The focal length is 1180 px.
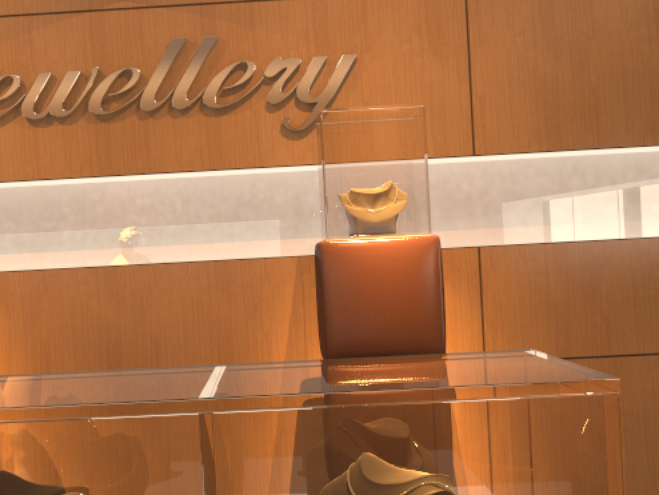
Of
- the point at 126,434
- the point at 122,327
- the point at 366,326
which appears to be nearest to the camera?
the point at 126,434

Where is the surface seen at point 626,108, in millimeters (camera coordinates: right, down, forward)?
(1302, -611, 5370)

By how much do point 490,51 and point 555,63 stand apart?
11.5 inches

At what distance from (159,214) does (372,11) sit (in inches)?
51.6

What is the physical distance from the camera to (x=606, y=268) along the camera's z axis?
5.36 m

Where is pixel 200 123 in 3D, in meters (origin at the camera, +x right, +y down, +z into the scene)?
(-0.58, -0.56, 5.28)

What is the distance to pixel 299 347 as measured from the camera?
17.4ft

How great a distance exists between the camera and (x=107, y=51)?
5264 millimetres

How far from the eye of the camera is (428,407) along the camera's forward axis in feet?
5.95

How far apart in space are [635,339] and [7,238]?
2.84 metres

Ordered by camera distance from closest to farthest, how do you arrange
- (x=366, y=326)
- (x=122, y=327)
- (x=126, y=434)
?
(x=126, y=434), (x=366, y=326), (x=122, y=327)

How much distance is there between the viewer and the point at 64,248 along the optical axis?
5249 mm

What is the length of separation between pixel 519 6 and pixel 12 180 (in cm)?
239

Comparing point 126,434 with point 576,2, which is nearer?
point 126,434

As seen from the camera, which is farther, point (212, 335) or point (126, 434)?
point (212, 335)

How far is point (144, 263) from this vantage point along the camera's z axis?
17.3 ft

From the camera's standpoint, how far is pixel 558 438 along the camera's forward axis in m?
1.82

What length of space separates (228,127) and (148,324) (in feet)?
3.13

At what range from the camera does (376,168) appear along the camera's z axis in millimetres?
4538

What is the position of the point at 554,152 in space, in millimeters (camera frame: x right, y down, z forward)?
(989, -418, 5358)

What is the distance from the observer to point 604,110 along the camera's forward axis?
537 centimetres

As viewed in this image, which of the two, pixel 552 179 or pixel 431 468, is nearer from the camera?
pixel 431 468

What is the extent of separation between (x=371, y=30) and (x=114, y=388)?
3584mm
